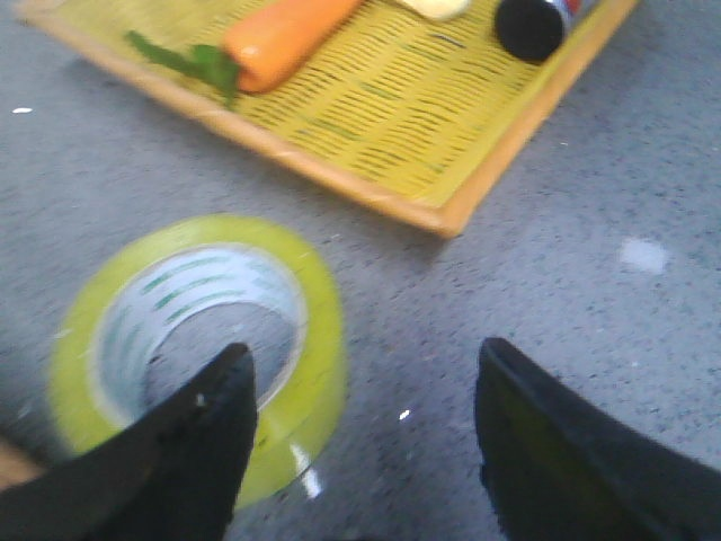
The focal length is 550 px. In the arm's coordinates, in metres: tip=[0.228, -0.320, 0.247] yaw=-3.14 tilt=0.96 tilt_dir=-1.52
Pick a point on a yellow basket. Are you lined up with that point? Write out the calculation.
Yellow basket: at (407, 117)
Going straight down, the gripper lands at: (366, 511)
Offset right in the image: about 0.022 m
Offset up in the image: about 0.215 m
Image right, in the arm's axes = (cos(yaw), sin(yaw)) = (cos(-3.14), sin(-3.14)) = (-1.000, -0.002)
Image up, in the arm's axes = (-sin(yaw), cos(yaw)) = (0.002, -1.000)
Move = offset right * image right + offset up * image up = 0.022 * (-1.000, -0.002) + 0.215 * (0.002, -1.000) = (-0.022, -0.215) m
Target = tip + move = (0.228, -0.320) + (-0.022, -0.215) = (0.206, -0.535) m
Distance to move = sqrt((-0.022)^2 + (-0.215)^2) = 0.216 m
Lined up (within 0.02 m)? 0.216 >= 0.02, so no
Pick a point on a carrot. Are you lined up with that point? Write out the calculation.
Carrot: at (272, 42)
Going straight down, the gripper lands at: (366, 511)
Offset right in the image: about -0.057 m
Offset up in the image: about 0.239 m
Image right, in the arm's axes = (cos(yaw), sin(yaw)) = (cos(-3.14), sin(-3.14)) = (-1.000, -0.002)
Image up, in the arm's axes = (-sin(yaw), cos(yaw)) = (0.002, -1.000)
Move = offset right * image right + offset up * image up = -0.057 * (-1.000, -0.002) + 0.239 * (0.002, -1.000) = (0.057, -0.239) m
Target = tip + move = (0.228, -0.320) + (0.057, -0.239) = (0.285, -0.559) m
Distance to move = sqrt(0.057^2 + (-0.239)^2) = 0.246 m
Lined up (within 0.02 m)? 0.246 >= 0.02, so no
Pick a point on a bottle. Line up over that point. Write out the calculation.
Bottle: at (532, 27)
Going straight down, the gripper lands at: (366, 511)
Offset right in the image: about 0.097 m
Offset up in the image: about 0.264 m
Image right, in the arm's axes = (cos(yaw), sin(yaw)) = (cos(-3.14), sin(-3.14)) = (-1.000, -0.002)
Image up, in the arm's axes = (-sin(yaw), cos(yaw)) = (0.002, -1.000)
Move = offset right * image right + offset up * image up = 0.097 * (-1.000, -0.002) + 0.264 * (0.002, -1.000) = (-0.096, -0.264) m
Target = tip + move = (0.228, -0.320) + (-0.096, -0.264) = (0.132, -0.584) m
Distance to move = sqrt((-0.096)^2 + (-0.264)^2) = 0.281 m
Lined up already (within 0.02 m)? 0.281 >= 0.02, so no
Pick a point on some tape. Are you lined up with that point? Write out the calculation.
Tape: at (201, 264)
Going straight down, the gripper lands at: (366, 511)
Offset right in the image: about -0.073 m
Offset up in the image: about 0.092 m
Image right, in the arm's axes = (cos(yaw), sin(yaw)) = (cos(-3.14), sin(-3.14)) = (-1.000, -0.002)
Image up, in the arm's axes = (-sin(yaw), cos(yaw)) = (0.002, -1.000)
Move = offset right * image right + offset up * image up = -0.073 * (-1.000, -0.002) + 0.092 * (0.002, -1.000) = (0.073, -0.092) m
Target = tip + move = (0.228, -0.320) + (0.073, -0.092) = (0.301, -0.412) m
Distance to move = sqrt(0.073^2 + (-0.092)^2) = 0.117 m
Lined up (within 0.02 m)? 0.117 >= 0.02, so no
